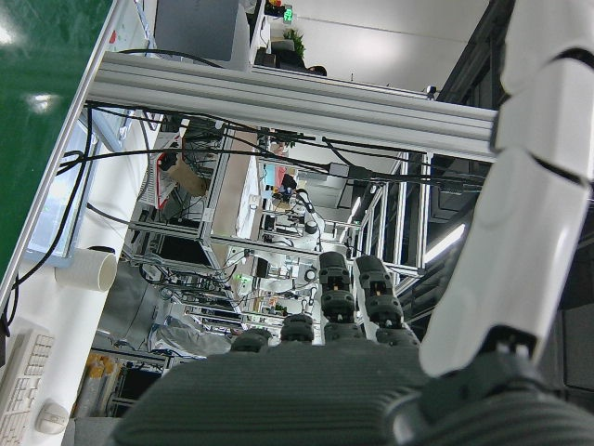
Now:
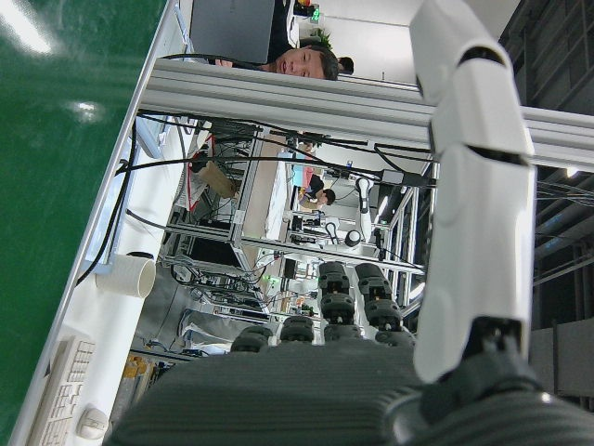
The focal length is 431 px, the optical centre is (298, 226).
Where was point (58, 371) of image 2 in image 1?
[15, 363]
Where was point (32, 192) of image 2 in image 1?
out of view
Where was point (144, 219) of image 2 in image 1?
[105, 214]
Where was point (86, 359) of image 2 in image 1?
[45, 352]
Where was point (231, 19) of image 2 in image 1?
[196, 17]
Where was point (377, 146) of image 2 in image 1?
[327, 141]
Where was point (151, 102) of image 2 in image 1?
[106, 95]
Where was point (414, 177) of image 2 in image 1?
[359, 171]
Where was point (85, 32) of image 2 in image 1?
[27, 23]
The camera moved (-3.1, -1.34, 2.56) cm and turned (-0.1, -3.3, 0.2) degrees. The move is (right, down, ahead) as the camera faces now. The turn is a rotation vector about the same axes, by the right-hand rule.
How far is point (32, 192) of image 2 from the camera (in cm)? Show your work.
Match in image 1: out of view, so can't triangulate
Depth by eye ≈ 24.6 cm
